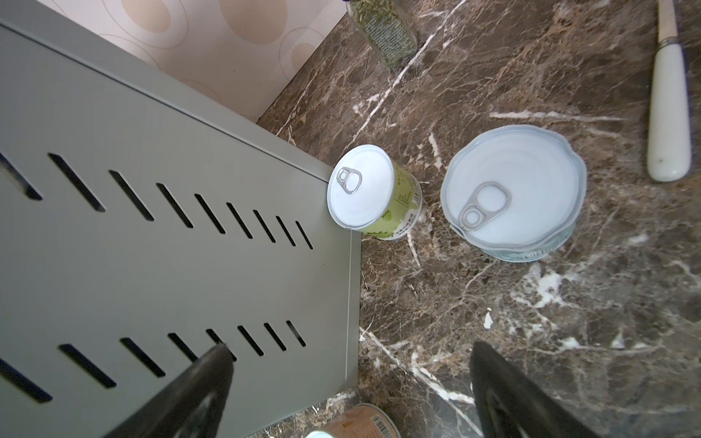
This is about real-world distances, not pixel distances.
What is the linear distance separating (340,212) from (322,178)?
40 mm

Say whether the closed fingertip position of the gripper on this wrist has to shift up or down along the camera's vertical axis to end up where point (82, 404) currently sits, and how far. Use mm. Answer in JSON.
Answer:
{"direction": "down", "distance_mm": 27}

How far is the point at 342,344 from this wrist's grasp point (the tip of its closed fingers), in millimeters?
162

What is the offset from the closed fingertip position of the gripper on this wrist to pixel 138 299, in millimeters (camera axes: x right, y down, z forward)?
(-109, -10, 33)

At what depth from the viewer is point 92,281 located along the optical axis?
0.378 feet

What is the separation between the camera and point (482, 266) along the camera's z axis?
0.202 meters

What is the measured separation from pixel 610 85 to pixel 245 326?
0.990 ft

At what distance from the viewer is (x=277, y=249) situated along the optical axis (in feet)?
0.643

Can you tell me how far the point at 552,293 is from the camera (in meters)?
0.172

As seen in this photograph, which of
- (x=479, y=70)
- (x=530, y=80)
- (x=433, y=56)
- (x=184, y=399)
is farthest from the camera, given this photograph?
(x=433, y=56)

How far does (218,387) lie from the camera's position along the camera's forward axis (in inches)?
3.43

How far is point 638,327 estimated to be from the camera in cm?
14.4

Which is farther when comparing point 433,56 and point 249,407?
point 433,56

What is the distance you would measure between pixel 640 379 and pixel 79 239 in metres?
0.303

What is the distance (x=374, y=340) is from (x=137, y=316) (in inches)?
7.71

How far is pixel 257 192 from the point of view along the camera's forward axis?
0.619ft

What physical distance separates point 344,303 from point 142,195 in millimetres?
185

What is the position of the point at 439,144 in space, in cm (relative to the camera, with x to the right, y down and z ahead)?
(8.9, -6.8, 24.8)

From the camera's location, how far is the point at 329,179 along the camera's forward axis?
248 millimetres

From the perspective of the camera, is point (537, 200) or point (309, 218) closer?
point (537, 200)

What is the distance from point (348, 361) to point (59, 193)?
237mm

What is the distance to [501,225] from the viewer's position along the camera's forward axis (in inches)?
5.79

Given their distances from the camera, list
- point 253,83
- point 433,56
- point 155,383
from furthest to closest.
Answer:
point 253,83, point 433,56, point 155,383

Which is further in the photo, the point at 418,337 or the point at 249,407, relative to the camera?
the point at 418,337

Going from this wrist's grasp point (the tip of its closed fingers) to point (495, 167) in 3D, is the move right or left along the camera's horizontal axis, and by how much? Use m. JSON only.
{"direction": "right", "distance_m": 0.092}

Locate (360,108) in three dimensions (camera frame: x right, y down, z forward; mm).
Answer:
(14, -136, 331)

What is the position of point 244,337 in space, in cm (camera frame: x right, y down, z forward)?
(-7.2, 7.7, 16.8)
